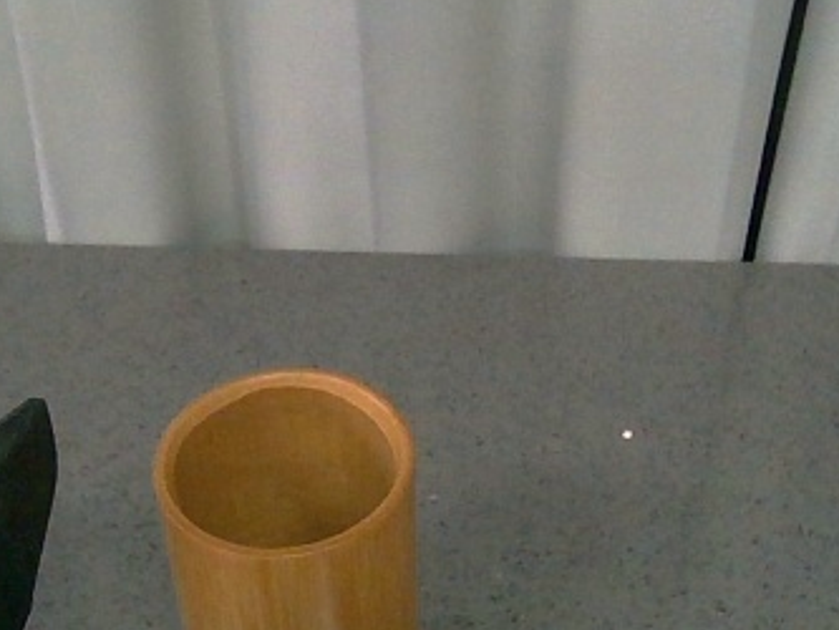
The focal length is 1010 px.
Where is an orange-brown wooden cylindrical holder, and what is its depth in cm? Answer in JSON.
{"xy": [291, 583], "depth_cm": 28.1}
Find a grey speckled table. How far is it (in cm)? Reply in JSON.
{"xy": [673, 472], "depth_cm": 47.8}
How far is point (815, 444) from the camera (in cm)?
49.2
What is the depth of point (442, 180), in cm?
63.0
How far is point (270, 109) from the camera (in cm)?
61.4
